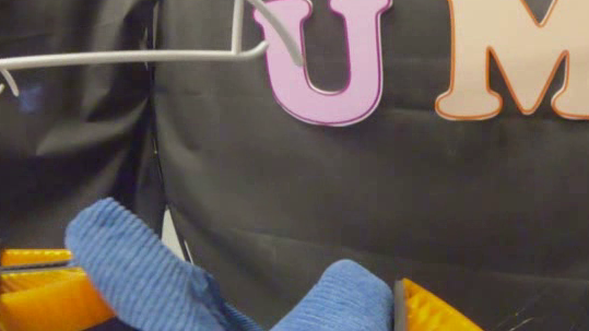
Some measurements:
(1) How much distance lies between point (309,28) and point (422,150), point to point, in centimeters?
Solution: Straight line: 33.2 cm.
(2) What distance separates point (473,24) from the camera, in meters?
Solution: Approximately 0.455 m.
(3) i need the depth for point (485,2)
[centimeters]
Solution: It's roughly 43.1 cm from the lens.
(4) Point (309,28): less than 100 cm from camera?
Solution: yes
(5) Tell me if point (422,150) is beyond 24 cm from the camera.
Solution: yes
